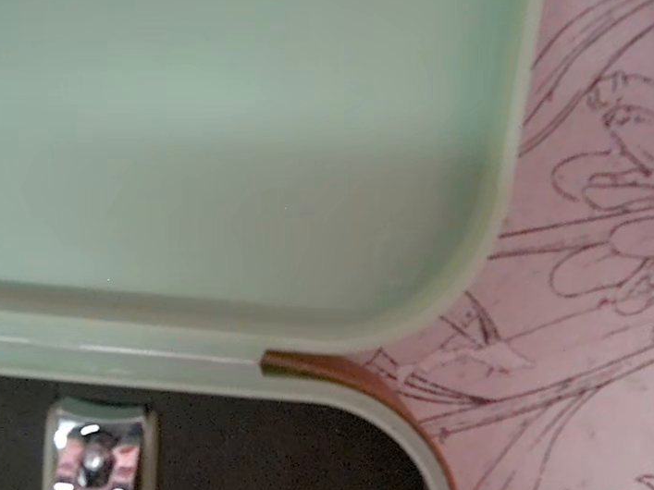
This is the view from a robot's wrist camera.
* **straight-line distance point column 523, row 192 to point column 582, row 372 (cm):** 3.2
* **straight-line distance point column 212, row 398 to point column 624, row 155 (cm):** 8.0
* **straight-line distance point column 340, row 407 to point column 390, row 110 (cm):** 4.8
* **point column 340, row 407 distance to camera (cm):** 9.9
